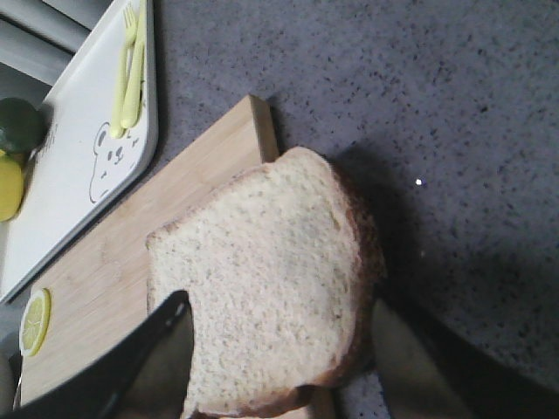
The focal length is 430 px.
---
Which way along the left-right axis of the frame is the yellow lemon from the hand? Left.
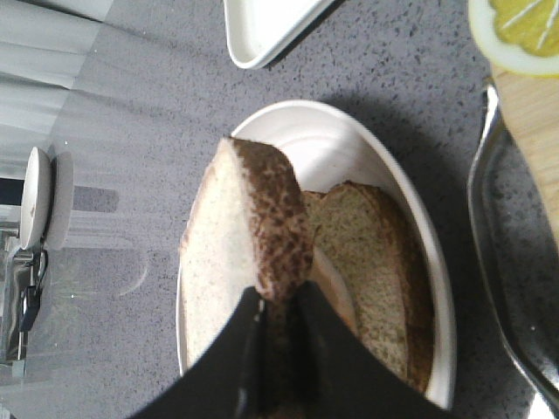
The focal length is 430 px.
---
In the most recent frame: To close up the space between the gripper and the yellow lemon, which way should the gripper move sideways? Right.
